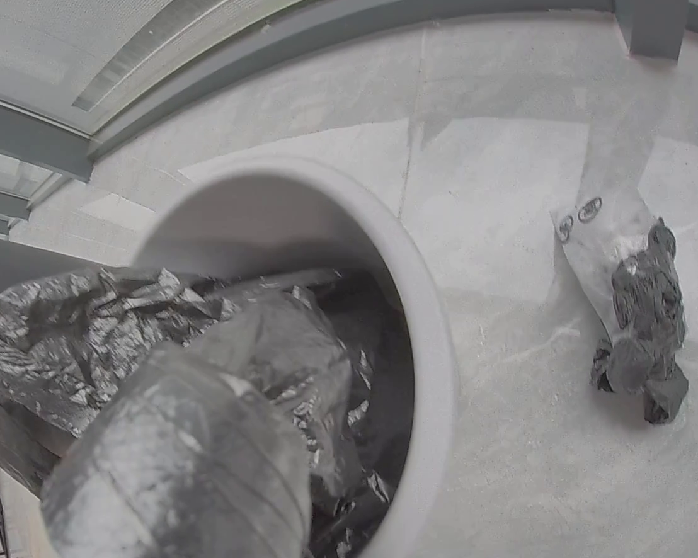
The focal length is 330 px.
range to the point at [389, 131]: 43 cm
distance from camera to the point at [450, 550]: 25 cm
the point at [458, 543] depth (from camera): 25 cm
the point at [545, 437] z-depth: 26 cm
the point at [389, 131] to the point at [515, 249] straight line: 22 cm
